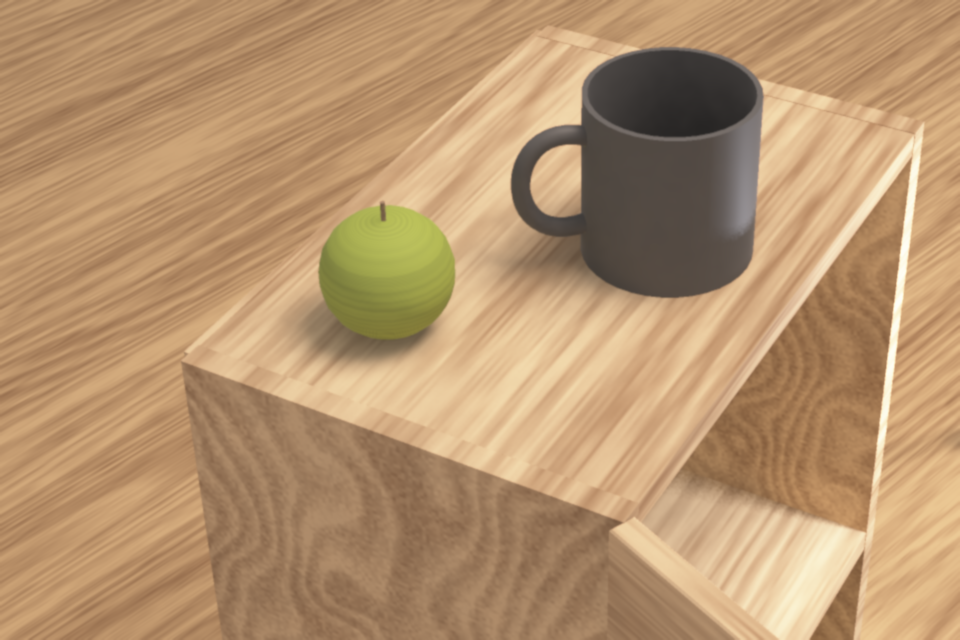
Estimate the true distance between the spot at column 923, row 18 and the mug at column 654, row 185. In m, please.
1.58 m

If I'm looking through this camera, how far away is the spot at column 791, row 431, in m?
1.27 m

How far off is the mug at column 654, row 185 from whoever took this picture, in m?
0.95 m

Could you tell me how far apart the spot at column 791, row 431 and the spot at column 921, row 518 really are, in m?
0.52 m

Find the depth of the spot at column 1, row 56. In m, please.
2.43 m

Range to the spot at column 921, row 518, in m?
1.75 m

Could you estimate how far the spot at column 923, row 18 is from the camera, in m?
2.44 m

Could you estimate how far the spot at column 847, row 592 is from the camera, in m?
1.32 m

